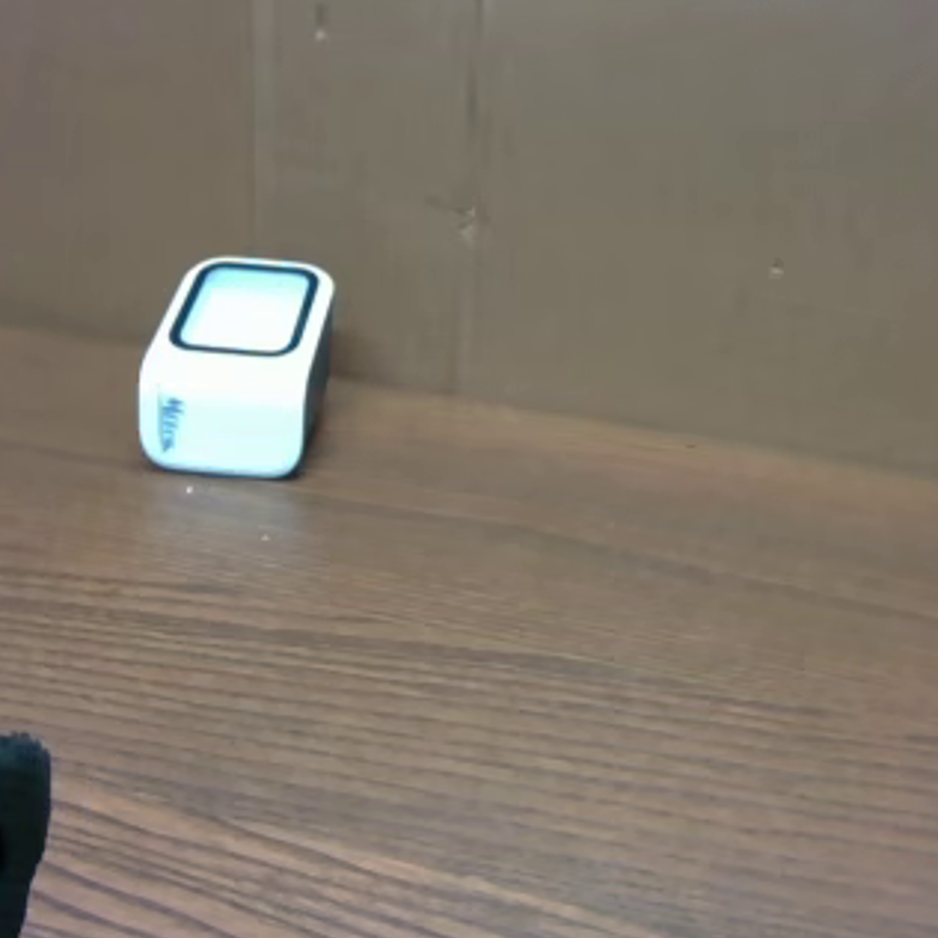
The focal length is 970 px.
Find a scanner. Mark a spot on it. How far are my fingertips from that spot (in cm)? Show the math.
Where the fingertips would meet: pixel (508, 791), depth: about 9.5 cm
Scanner: pixel (238, 369), depth: about 50.6 cm
Forward = object depth - fingertip depth = 50.6 - 9.5 = 41.1 cm
Right of the fingertips: about -14.2 cm
Down from the fingertips: about -7.1 cm
Straight-line distance = sqrt(forward^2 + right^2 + down^2) = sqrt(41.1^2 + (-14.2)^2 + (-7.1)^2) = 44.1 cm
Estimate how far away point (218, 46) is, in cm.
59.9
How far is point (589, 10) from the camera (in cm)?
54.0
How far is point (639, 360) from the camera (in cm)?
61.1
